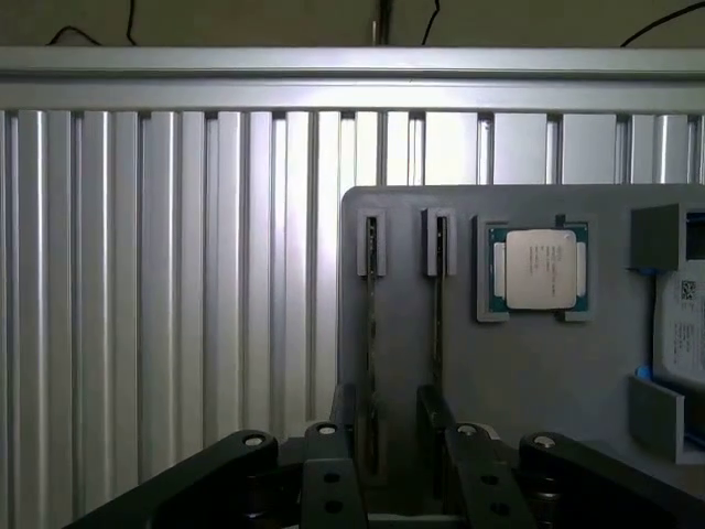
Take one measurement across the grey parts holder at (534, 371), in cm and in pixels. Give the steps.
True size ≈ 17.5 cm
Opposite edges: (339, 344), (650, 344)
Apparent size = 650 - 339 = 311 px
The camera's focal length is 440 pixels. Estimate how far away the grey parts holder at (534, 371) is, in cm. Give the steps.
Depth = focal length × true size / apparent size = 440 × 17.5 / 311 = 24.8 cm
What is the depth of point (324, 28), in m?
1.090
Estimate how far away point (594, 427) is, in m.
0.243
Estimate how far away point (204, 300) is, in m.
0.259
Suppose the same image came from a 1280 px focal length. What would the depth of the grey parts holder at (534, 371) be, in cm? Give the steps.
Depth = focal length × true size / apparent size = 1280 × 17.5 / 311 = 72.0 cm
